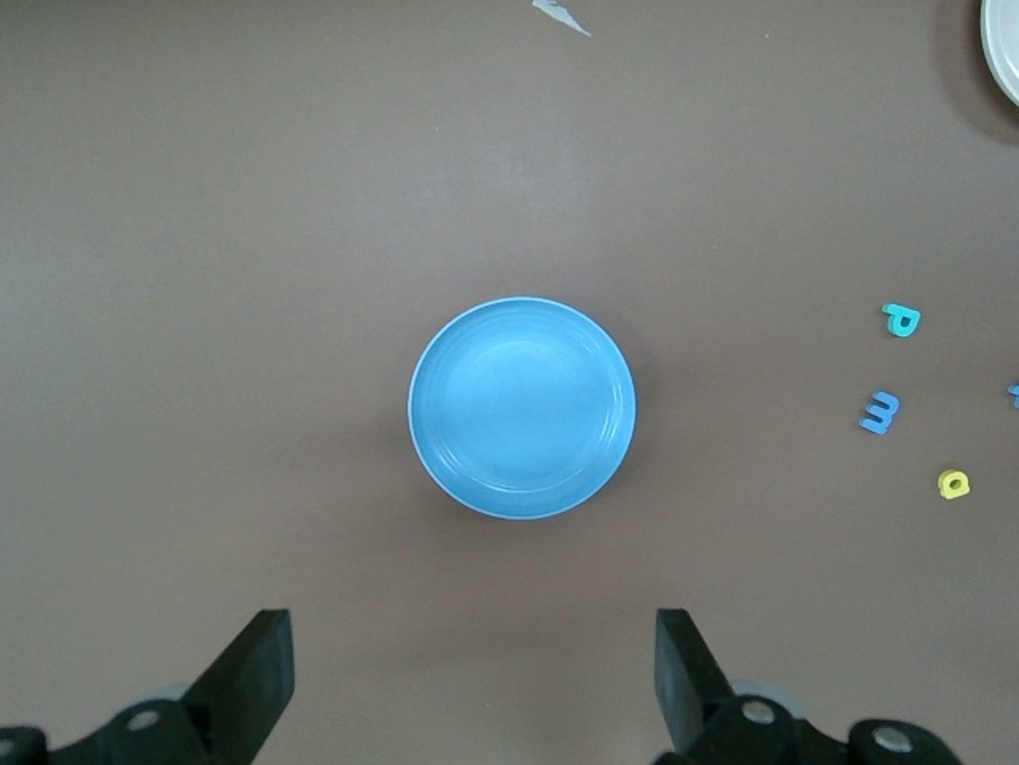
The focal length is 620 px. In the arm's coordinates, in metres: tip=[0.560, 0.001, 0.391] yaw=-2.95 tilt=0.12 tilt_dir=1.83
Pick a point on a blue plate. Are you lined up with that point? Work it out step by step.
Blue plate: pixel (521, 405)
Going straight down, the gripper lands at: (499, 369)
Error right in the picture ≈ 0.019 m
Error up in the picture ≈ -0.033 m
Picture right, in the arm's axes = (cos(yaw), sin(yaw)) = (cos(-2.95), sin(-2.95)) = (-0.982, -0.190)
Picture up, in the arm's axes = (-sin(yaw), cos(yaw)) = (0.190, -0.982)
Move = error right × picture right + error up × picture up = 0.019 × (-0.982, -0.190) + (-0.033) × (0.190, -0.982) = (-0.025, 0.029) m
Goal = tip + move = (0.560, 0.001) + (-0.025, 0.029) = (0.535, 0.030) m
Length of the move = √((-0.025)² + 0.029²) = 0.038 m
Lined up (within 0.02 m)? 0.038 ≥ 0.02, so no
